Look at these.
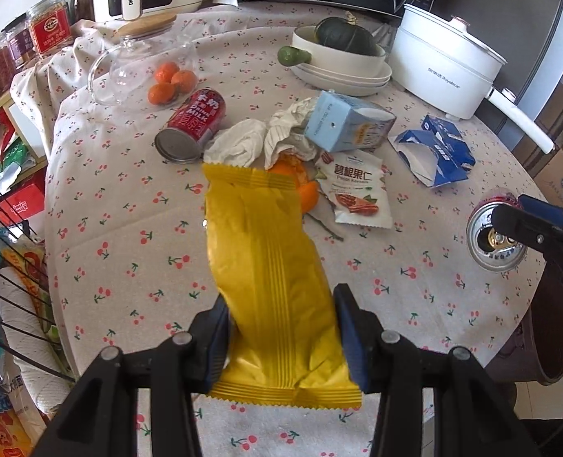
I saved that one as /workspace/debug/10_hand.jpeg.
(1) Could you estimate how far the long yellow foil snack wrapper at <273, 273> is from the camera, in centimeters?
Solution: ~9.0 cm.
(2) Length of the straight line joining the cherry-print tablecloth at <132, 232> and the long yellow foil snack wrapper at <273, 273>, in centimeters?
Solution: ~17.0 cm.
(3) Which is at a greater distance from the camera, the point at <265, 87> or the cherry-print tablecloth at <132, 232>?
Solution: The point at <265, 87>.
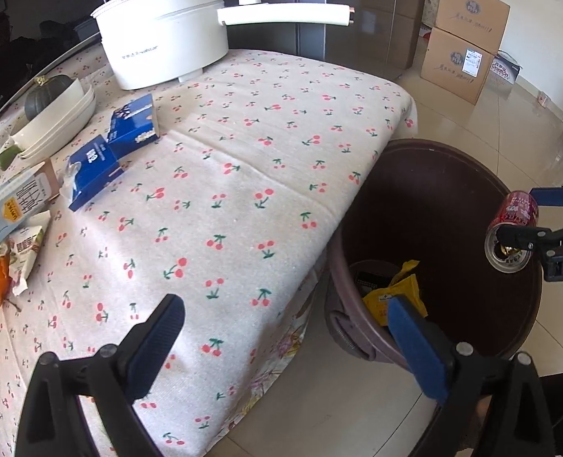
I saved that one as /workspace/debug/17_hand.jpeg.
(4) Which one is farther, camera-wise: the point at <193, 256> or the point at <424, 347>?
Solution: The point at <193, 256>.
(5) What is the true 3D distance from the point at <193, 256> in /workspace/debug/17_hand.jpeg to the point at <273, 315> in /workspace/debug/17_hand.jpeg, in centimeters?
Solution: ~6.3 cm.
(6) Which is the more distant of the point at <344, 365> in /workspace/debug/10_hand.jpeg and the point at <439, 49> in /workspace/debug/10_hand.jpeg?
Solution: The point at <439, 49> in /workspace/debug/10_hand.jpeg.
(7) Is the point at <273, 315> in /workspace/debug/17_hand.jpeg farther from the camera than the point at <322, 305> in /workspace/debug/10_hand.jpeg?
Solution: Yes.
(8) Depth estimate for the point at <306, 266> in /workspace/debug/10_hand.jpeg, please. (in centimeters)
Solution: ~9.8 cm.
